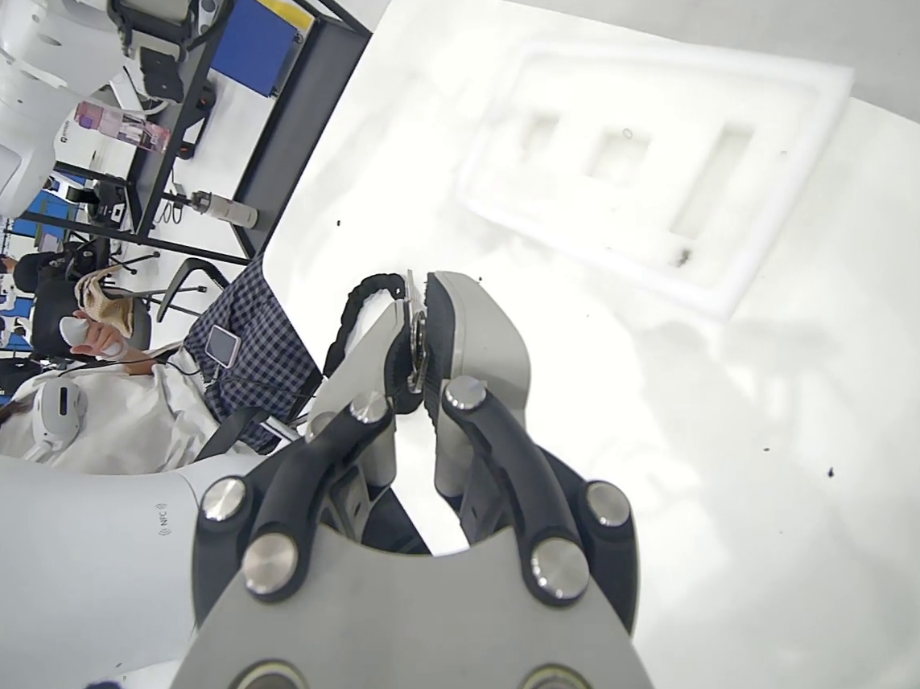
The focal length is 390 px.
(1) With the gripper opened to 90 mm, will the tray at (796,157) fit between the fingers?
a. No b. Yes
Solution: a
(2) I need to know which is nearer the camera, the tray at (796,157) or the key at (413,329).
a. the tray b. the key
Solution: b
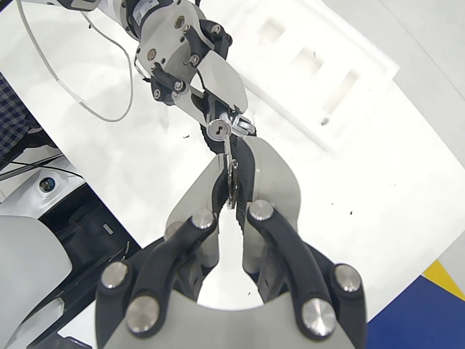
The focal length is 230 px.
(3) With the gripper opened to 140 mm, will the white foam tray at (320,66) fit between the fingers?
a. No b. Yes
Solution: a
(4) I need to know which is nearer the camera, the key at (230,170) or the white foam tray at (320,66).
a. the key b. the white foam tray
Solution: a
